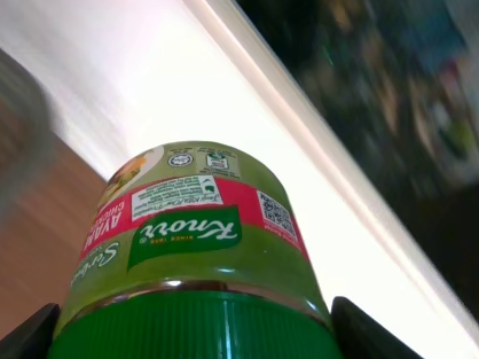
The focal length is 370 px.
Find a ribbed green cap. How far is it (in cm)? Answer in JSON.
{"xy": [173, 343], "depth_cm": 6.5}
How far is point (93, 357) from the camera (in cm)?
6.8
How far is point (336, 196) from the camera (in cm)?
56.1
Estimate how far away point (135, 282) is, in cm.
7.4
